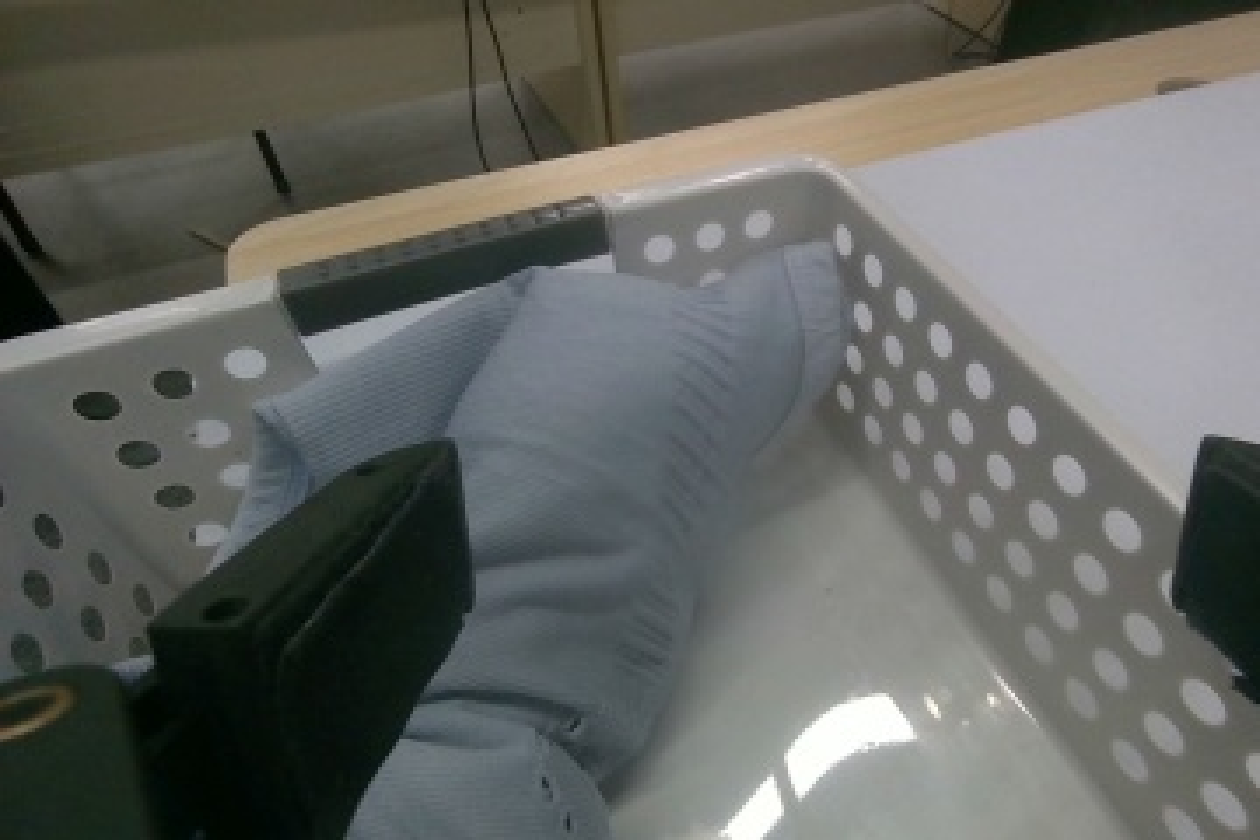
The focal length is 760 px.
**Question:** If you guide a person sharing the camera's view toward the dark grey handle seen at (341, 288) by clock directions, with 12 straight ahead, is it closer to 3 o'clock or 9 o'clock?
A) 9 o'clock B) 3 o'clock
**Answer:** A

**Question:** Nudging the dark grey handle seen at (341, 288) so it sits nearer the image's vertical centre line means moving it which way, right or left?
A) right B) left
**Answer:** A

